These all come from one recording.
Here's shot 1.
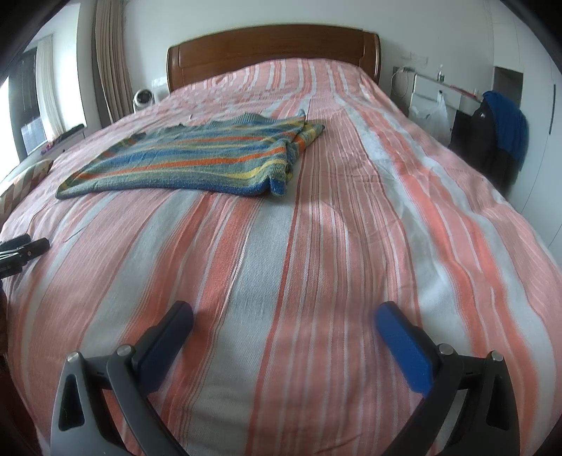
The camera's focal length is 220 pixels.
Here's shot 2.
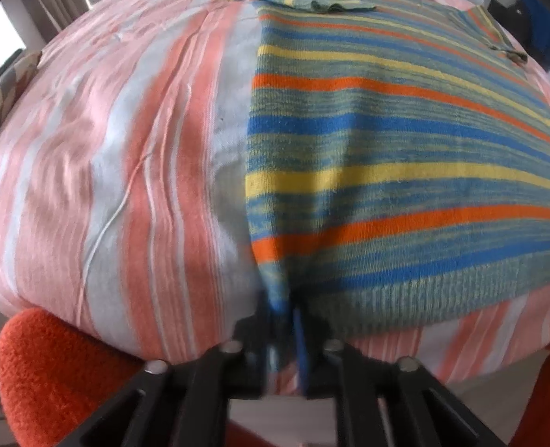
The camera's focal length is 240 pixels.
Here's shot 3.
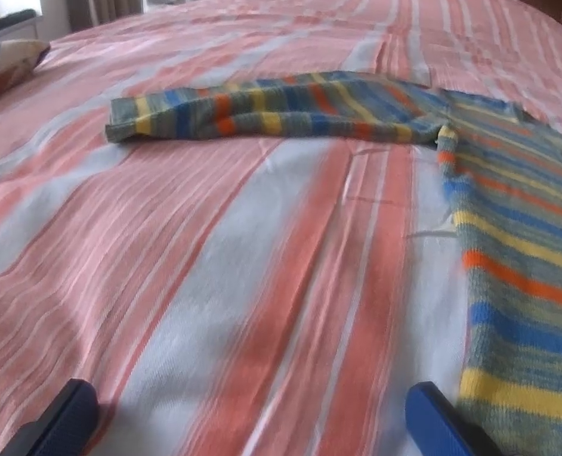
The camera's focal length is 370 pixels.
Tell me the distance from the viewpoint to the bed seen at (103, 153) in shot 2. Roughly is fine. Approx. 118 mm.
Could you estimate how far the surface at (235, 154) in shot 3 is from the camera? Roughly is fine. Approx. 204 mm.
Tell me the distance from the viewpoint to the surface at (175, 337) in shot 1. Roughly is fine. Approx. 79 mm.
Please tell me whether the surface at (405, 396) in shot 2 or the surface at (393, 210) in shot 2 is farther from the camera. The surface at (393, 210) in shot 2.
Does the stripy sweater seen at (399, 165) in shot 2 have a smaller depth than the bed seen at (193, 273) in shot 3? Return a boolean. True
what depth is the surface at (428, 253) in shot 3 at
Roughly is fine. Approx. 150 mm.
